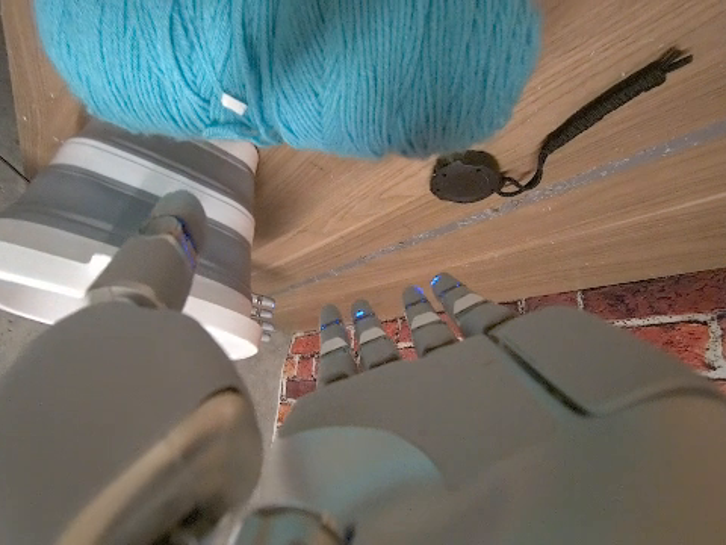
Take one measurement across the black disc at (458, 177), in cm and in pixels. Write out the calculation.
Physical span ≈ 6.7 cm
Edge pixels: (430, 177), (501, 177)
Apparent span = 501 - 430 = 71 px
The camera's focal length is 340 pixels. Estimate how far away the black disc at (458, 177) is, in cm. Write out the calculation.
Depth = focal length × physical span / apparent span = 340 × 6.7 / 71 = 32.1 cm
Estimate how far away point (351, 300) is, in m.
0.760
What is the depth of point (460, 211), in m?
0.412
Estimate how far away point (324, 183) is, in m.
0.406
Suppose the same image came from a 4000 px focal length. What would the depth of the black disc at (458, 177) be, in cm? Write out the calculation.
Depth = focal length × physical span / apparent span = 4000 × 6.7 / 71 = 377.5 cm
